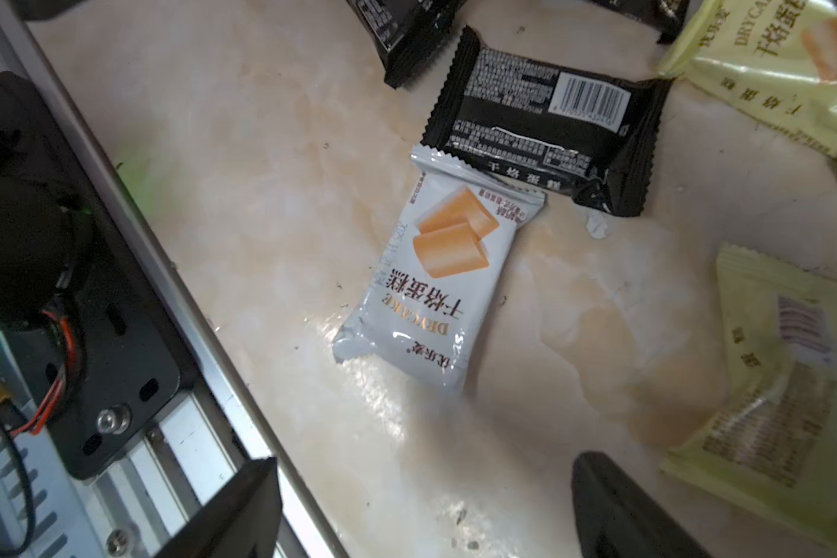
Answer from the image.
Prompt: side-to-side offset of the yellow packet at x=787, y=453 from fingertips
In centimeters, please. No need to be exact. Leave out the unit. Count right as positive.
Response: 11

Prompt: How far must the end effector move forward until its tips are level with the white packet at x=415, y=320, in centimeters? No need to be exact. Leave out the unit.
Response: 6

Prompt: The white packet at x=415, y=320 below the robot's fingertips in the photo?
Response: no

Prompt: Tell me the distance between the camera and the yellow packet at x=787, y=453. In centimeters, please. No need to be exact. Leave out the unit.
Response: 12

